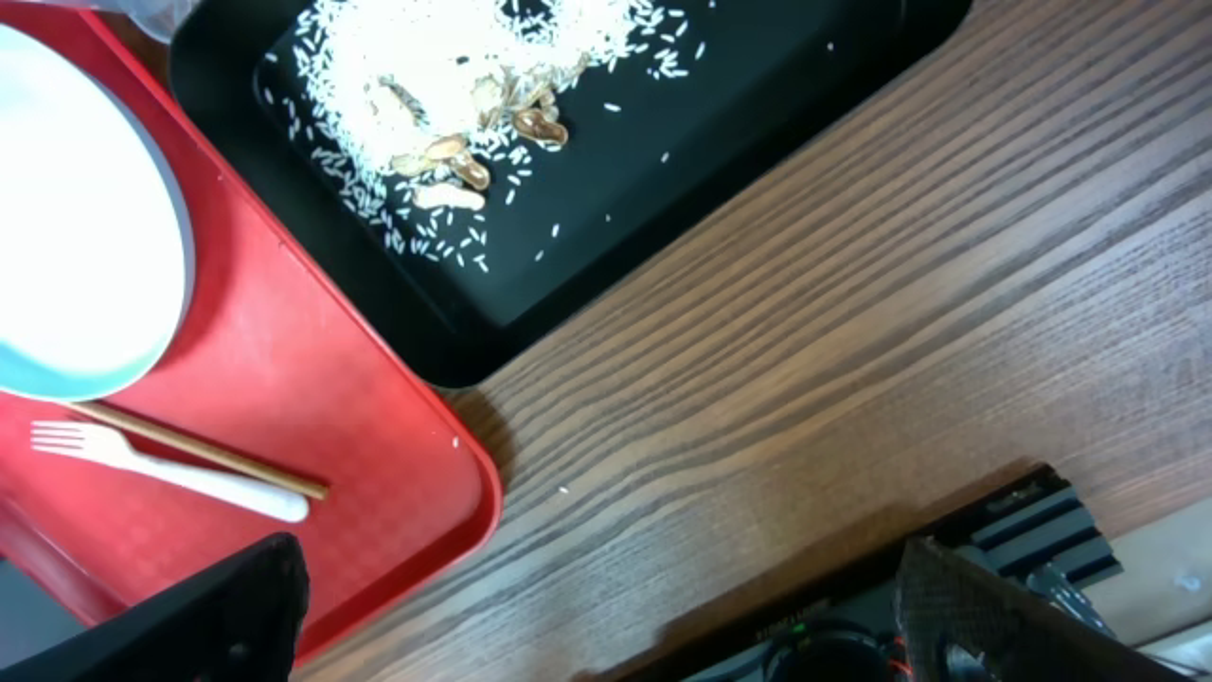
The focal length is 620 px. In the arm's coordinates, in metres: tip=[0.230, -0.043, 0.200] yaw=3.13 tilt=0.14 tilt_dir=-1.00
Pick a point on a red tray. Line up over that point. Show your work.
Red tray: pixel (279, 381)
Spot straight below the gripper: (636, 276)
Error right in the picture: about -0.193 m
Error up in the picture: about -0.063 m
Picture right, in the arm's axes = (cos(yaw), sin(yaw)) = (cos(3.13), sin(3.13)) = (-1.000, 0.012)
Picture up, in the arm's axes = (-sin(yaw), cos(yaw)) = (-0.012, -1.000)
Move = error right * picture right + error up * picture up = -0.193 * (-1.000, 0.012) + (-0.063) * (-0.012, -1.000) = (0.194, 0.061) m
New position = tip + move = (0.230, -0.043) + (0.194, 0.061) = (0.424, 0.018) m
Length of the move = sqrt(0.194^2 + 0.061^2) = 0.203 m
Lined up before the move (within 0.02 m)? 0.203 >= 0.02, so no
